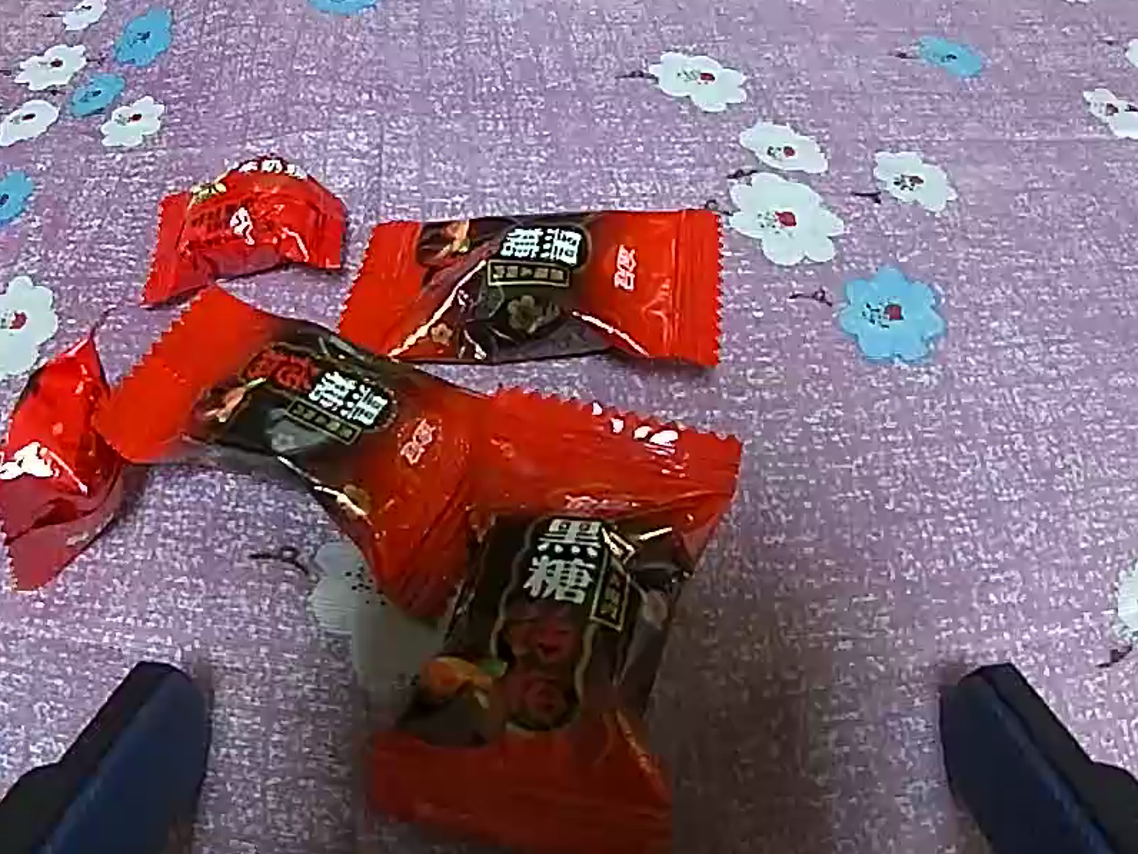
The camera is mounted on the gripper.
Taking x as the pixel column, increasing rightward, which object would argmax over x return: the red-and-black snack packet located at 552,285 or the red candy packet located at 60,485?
the red-and-black snack packet
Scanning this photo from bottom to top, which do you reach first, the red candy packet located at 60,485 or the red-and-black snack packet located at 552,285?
the red candy packet
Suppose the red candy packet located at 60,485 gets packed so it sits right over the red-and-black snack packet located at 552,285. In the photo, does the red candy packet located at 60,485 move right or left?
right
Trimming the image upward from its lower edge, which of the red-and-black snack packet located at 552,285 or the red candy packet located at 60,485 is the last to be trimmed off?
the red-and-black snack packet
